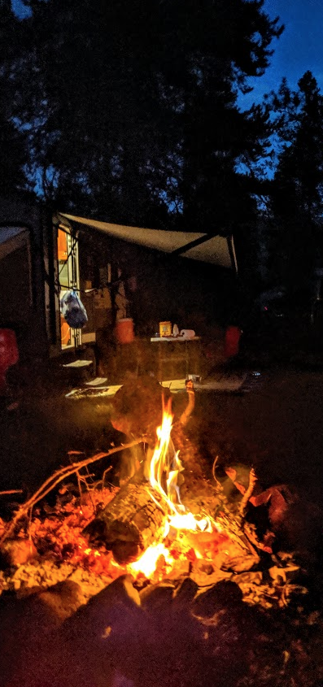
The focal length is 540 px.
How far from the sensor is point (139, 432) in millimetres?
3738

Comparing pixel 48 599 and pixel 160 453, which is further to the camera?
pixel 160 453

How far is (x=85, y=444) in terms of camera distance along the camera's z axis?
17.1 feet

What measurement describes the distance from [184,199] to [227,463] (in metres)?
13.6

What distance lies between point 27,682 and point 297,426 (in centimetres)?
430

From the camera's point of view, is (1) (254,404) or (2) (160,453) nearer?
(2) (160,453)

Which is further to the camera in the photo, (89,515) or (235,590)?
(89,515)

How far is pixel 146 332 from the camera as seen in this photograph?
11180 mm

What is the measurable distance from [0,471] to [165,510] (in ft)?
6.59

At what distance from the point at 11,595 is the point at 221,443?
280cm

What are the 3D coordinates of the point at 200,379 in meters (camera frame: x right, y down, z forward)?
(0.66, 0.60, 9.12)

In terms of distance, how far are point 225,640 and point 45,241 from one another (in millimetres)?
6488

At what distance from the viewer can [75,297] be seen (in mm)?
8641

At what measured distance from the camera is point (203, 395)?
7840mm

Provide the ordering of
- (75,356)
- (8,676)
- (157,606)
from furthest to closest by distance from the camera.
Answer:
(75,356) > (157,606) > (8,676)

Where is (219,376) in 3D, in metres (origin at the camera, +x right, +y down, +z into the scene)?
(1.02, 0.59, 9.54)

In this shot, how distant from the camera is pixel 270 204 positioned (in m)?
19.8

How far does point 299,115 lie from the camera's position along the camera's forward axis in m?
21.3

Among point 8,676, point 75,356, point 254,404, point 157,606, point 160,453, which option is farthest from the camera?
point 75,356

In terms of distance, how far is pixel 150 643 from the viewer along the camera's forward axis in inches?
91.3

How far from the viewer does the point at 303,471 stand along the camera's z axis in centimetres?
436

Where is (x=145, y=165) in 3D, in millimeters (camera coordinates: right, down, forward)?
(-492, -5389, 16391)

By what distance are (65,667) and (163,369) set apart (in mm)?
6994
